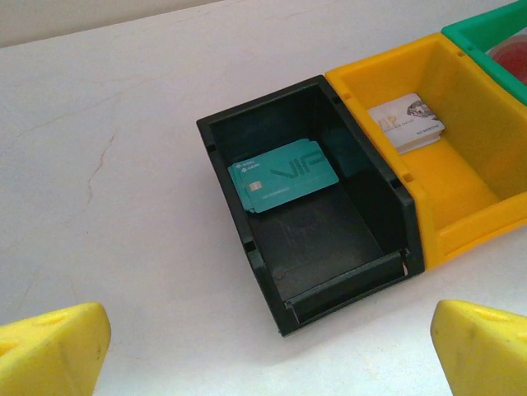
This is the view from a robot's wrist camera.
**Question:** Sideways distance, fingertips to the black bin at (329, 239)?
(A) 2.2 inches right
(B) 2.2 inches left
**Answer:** (A) 2.2 inches right

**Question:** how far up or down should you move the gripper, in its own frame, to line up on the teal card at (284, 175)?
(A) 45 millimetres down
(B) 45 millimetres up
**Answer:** (A) 45 millimetres down

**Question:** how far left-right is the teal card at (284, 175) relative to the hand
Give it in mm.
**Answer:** 17 millimetres right

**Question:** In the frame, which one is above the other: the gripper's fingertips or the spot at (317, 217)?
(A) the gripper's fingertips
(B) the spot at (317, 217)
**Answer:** (B) the spot at (317, 217)

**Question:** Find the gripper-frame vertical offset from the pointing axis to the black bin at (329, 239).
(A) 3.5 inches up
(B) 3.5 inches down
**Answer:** (B) 3.5 inches down

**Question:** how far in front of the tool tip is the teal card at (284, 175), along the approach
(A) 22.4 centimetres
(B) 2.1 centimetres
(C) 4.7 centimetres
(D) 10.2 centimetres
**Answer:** (A) 22.4 centimetres

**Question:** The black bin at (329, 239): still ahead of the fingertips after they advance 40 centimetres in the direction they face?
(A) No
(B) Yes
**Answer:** (A) No

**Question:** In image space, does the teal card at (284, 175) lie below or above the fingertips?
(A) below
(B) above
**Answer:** (B) above

